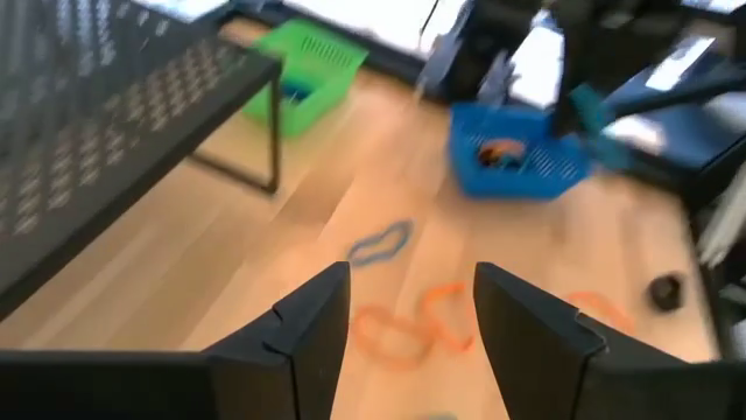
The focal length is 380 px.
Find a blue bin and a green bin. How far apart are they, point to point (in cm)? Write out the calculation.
Blue bin: pixel (474, 120), depth ≈ 47.7 cm
Green bin: pixel (322, 58), depth ≈ 51.3 cm
Offset in the image plane ≈ 22.0 cm
Depth offset = 51.3 - 47.7 = 3.6 cm
Straight-line distance = sqrt(offset in the image plane^2 + depth offset^2) = sqrt(22.0^2 + 3.6^2) = 22.3 cm
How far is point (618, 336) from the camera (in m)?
0.065
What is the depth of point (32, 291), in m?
0.151
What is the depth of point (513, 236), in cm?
42.9
